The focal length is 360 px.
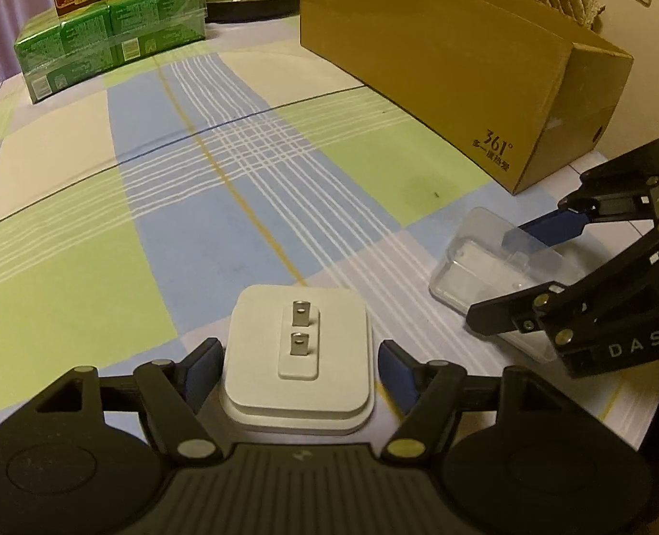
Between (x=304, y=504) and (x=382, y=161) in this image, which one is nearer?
(x=304, y=504)

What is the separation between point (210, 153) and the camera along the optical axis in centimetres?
25.6

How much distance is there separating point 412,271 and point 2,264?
283mm

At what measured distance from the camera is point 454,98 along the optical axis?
0.831 ft

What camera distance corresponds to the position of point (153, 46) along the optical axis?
0.372m

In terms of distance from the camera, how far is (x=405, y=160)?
10.42 inches

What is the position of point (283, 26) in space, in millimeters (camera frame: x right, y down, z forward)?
(-64, -371, 458)

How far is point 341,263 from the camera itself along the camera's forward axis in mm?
202

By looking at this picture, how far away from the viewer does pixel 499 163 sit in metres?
0.247

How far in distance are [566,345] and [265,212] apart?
0.597ft

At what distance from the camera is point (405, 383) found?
113 mm

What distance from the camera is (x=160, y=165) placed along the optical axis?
245 millimetres

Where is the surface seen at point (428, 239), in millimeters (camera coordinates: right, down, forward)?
(62, -17, 218)

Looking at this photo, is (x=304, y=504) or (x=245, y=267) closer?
(x=304, y=504)

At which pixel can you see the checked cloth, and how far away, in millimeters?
[116,222], 209 millimeters

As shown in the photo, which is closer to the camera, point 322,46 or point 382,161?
point 382,161

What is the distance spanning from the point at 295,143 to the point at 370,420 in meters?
0.210

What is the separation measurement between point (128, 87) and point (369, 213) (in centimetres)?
32.1

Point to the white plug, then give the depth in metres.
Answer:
[299,352], 0.131 metres

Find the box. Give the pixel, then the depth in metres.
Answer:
(443, 65), 0.244 metres
